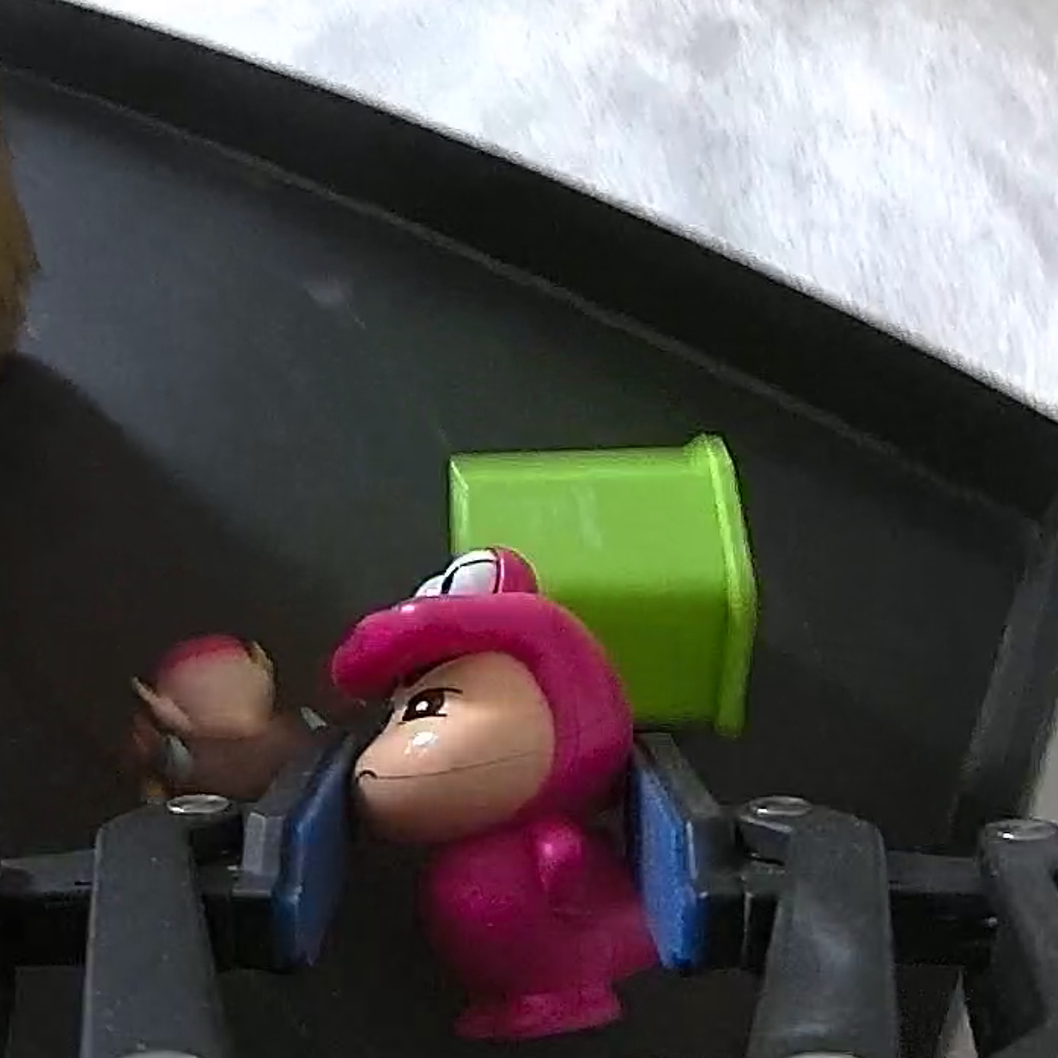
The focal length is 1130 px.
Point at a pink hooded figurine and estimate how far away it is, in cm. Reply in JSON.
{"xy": [501, 747], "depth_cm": 12.7}
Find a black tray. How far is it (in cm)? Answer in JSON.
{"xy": [298, 295], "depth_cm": 29.2}
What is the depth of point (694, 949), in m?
0.093
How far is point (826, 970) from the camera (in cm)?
6.8
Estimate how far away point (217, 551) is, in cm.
24.0
